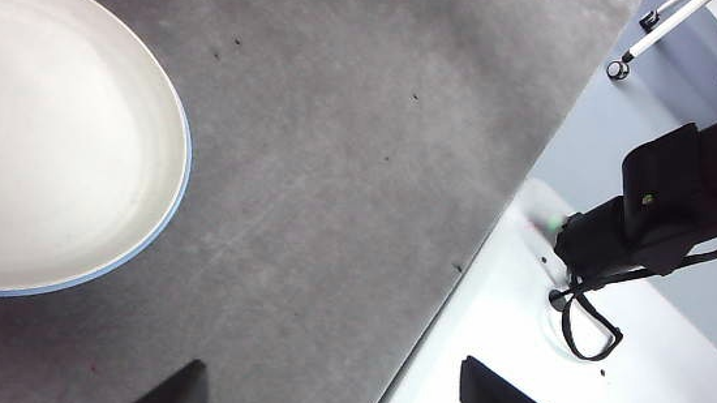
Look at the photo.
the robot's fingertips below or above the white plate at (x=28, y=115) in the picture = Below.
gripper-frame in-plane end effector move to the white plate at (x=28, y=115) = Left 0.166 m / up 0.018 m.
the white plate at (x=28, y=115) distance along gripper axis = 0.215 m.
